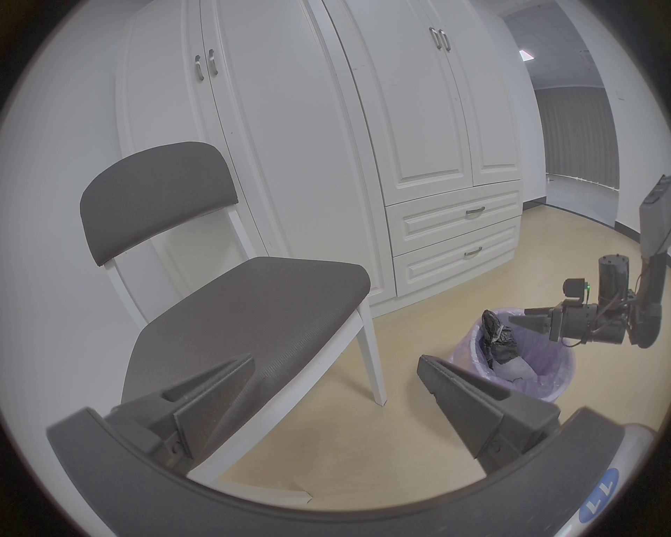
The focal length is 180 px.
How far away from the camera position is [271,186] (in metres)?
0.473

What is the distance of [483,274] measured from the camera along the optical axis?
30.38 inches

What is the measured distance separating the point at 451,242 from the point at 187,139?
97.6cm

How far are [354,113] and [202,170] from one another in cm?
43.4

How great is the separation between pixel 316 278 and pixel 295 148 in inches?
15.60

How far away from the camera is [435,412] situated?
0.364 m

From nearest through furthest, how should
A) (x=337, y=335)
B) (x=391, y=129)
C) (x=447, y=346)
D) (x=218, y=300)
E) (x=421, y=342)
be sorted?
(x=337, y=335)
(x=218, y=300)
(x=391, y=129)
(x=447, y=346)
(x=421, y=342)

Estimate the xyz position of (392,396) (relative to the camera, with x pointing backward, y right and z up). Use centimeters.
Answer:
(-44.7, 16.6, -36.9)

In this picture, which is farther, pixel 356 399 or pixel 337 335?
pixel 356 399

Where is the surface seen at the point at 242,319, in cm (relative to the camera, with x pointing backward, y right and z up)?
(-21.5, -12.1, -6.5)

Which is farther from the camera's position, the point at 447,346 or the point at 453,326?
the point at 453,326

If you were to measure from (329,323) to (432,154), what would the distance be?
630 millimetres

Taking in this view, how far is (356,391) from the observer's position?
1.613 feet

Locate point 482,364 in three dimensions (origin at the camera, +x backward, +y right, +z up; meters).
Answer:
(-0.245, 0.264, -0.170)

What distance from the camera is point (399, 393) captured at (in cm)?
44.8

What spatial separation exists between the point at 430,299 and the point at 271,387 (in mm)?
790

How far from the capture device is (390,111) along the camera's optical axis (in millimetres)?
424

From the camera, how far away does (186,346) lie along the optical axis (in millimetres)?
186

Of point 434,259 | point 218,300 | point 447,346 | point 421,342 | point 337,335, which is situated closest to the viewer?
point 337,335

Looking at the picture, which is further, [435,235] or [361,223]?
[435,235]

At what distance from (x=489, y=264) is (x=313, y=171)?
923 mm

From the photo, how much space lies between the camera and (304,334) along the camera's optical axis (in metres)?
0.172

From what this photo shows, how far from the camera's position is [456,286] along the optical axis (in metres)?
0.767
